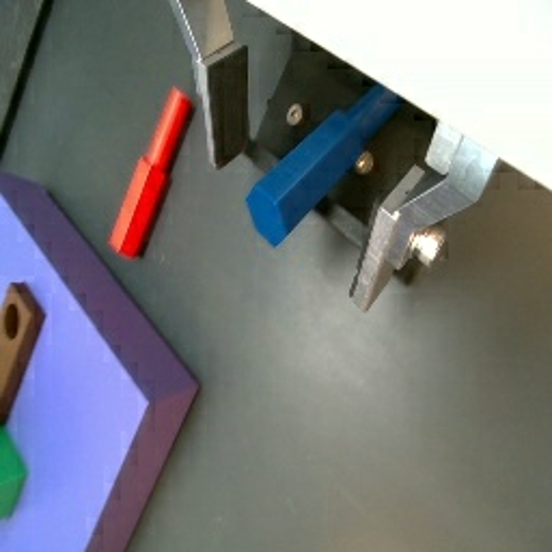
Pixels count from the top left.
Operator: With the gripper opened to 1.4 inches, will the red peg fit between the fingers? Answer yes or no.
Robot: yes
